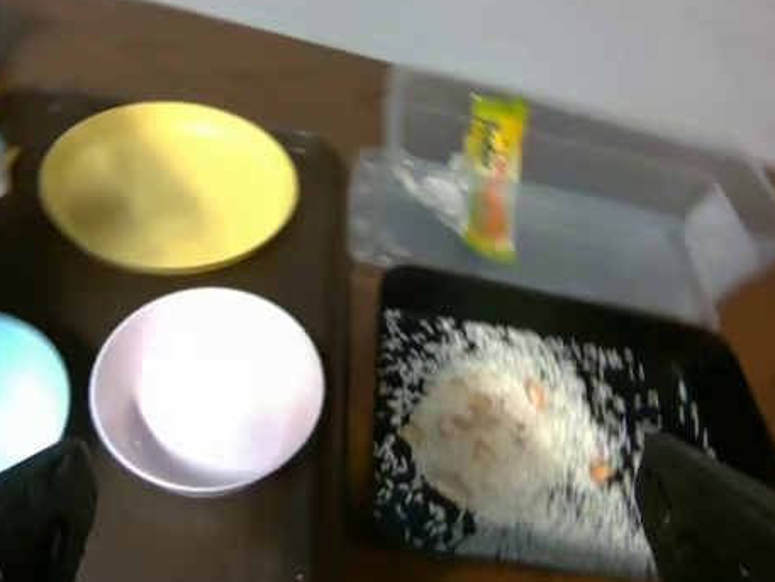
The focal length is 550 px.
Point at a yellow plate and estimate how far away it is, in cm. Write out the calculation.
Position in the image: (168, 185)
Edges: (39, 188), (297, 188)
Span in the image = 297 - 39 = 258 px
Real span ≈ 18.8 cm
Depth = focal length × real span / span in the image = 550 × 18.8 / 258 = 40.1 cm
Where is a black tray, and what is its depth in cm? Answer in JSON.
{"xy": [677, 350], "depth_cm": 42.2}
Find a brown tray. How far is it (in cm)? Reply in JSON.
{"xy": [245, 540], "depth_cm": 29.0}
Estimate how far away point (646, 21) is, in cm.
57.6
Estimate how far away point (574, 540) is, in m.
0.326
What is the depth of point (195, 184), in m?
0.444
